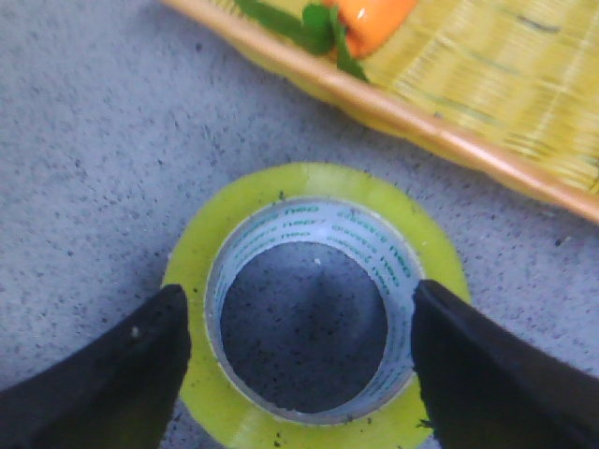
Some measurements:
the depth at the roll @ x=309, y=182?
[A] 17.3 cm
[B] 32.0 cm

A

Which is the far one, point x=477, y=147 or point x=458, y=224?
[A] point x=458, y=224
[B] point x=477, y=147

A

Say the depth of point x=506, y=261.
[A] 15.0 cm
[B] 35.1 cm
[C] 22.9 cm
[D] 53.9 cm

C

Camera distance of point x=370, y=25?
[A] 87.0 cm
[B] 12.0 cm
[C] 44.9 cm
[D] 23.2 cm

D

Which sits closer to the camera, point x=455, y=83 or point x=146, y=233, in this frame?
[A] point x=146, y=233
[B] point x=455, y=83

A

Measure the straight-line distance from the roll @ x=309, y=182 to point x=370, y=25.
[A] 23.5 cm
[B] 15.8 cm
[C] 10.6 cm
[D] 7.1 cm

C

